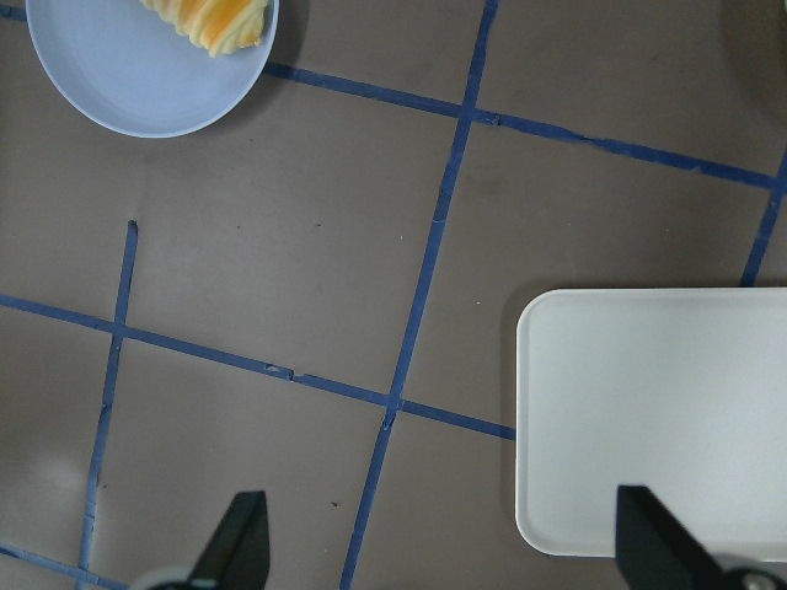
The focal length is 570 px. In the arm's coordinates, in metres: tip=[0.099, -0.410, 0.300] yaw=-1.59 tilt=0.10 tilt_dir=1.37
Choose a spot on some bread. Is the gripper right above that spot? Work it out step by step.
Bread: at (219, 25)
Spot straight below the gripper: (450, 331)
Error right in the picture ≈ -0.161 m
Error up in the picture ≈ 0.230 m
Picture right, in the arm's axes = (cos(yaw), sin(yaw)) = (cos(-1.59), sin(-1.59)) = (-0.019, -1.000)
Picture up, in the arm's axes = (-sin(yaw), cos(yaw)) = (1.000, -0.019)
Move = error right * picture right + error up * picture up = -0.161 * (-0.019, -1.000) + 0.230 * (1.000, -0.019) = (0.233, 0.157) m
Goal = tip + move = (0.099, -0.410) + (0.233, 0.157) = (0.332, -0.253) m
Length of the move = sqrt(0.233^2 + 0.157^2) = 0.281 m
Lined up (within 0.02 m)? 0.281 >= 0.02, so no
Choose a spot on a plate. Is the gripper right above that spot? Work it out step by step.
Plate: at (135, 76)
Spot straight below the gripper: (450, 331)
Error right in the picture ≈ -0.247 m
Error up in the picture ≈ 0.208 m
Picture right, in the arm's axes = (cos(yaw), sin(yaw)) = (cos(-1.59), sin(-1.59)) = (-0.019, -1.000)
Picture up, in the arm's axes = (-sin(yaw), cos(yaw)) = (1.000, -0.019)
Move = error right * picture right + error up * picture up = -0.247 * (-0.019, -1.000) + 0.208 * (1.000, -0.019) = (0.213, 0.243) m
Goal = tip + move = (0.099, -0.410) + (0.213, 0.243) = (0.312, -0.167) m
Length of the move = sqrt(0.213^2 + 0.243^2) = 0.323 m
Lined up (within 0.02 m)? 0.323 >= 0.02, so no
